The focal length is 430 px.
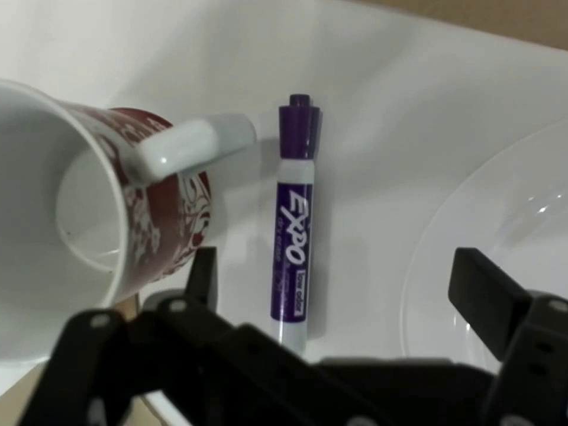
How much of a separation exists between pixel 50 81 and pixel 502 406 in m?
0.23

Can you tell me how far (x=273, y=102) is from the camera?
20.8 centimetres

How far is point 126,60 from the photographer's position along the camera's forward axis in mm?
212

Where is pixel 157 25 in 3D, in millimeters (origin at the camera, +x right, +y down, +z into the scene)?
(-62, -91, 208)

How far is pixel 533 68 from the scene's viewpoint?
0.640ft

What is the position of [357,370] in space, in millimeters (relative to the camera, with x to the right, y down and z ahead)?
(16, 34, 94)

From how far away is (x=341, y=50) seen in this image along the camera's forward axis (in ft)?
0.66

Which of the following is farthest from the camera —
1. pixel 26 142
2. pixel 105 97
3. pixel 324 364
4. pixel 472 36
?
pixel 105 97

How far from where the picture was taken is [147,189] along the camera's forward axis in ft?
0.44

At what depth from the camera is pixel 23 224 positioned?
193mm

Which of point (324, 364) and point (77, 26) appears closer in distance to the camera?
point (324, 364)

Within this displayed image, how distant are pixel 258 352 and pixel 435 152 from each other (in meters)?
0.15

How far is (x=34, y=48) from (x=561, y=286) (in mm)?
280

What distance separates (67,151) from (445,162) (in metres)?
0.18

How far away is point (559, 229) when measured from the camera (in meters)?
0.20

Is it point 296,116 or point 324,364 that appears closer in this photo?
point 324,364

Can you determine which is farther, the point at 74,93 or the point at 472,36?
the point at 74,93

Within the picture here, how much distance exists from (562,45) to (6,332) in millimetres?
247

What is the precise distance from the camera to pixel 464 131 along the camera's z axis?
20.1 centimetres

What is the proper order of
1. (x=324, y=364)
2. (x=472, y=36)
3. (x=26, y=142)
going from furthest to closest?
(x=472, y=36)
(x=26, y=142)
(x=324, y=364)

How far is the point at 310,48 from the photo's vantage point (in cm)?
20.2

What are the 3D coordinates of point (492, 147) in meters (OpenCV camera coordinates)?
(0.092, -0.029, 0.201)

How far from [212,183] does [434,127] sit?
0.351 feet
